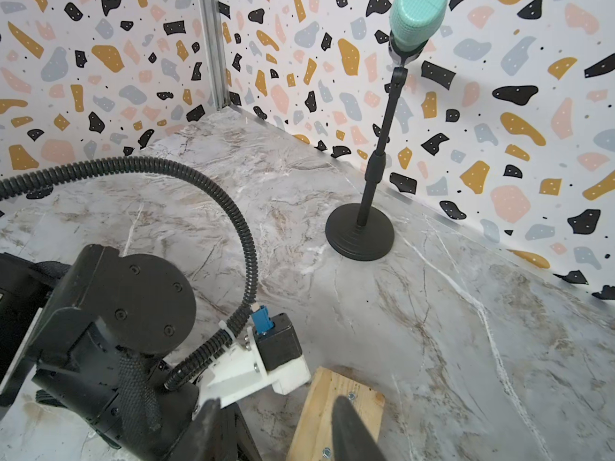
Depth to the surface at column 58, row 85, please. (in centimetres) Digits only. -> 56.5
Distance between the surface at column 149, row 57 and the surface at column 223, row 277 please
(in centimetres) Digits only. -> 51.7
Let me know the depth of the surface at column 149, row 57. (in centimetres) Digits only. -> 67.5
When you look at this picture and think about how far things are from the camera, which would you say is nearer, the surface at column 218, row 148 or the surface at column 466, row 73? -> surface at column 466, row 73
